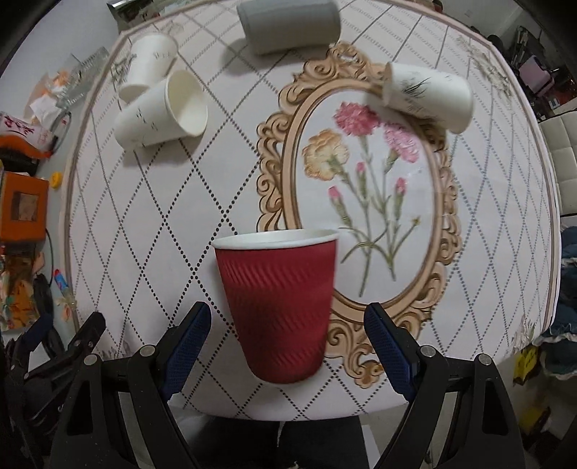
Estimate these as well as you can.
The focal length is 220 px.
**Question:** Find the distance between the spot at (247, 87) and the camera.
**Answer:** About 19.5 centimeters.

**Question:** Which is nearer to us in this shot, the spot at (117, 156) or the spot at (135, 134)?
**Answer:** The spot at (135, 134) sits closer.

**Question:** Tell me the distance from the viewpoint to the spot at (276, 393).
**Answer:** That's 19.5 centimeters.

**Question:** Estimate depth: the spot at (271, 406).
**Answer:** Maybe 19.5 centimeters.

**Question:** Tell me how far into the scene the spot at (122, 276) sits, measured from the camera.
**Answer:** Approximately 20.3 centimeters.

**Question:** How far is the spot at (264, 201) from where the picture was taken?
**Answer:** The camera is 19.5 centimeters from the spot at (264, 201).

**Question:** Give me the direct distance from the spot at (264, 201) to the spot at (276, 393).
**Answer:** I get 19.3 centimeters.

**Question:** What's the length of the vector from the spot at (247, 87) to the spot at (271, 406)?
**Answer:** I get 34.6 centimeters.

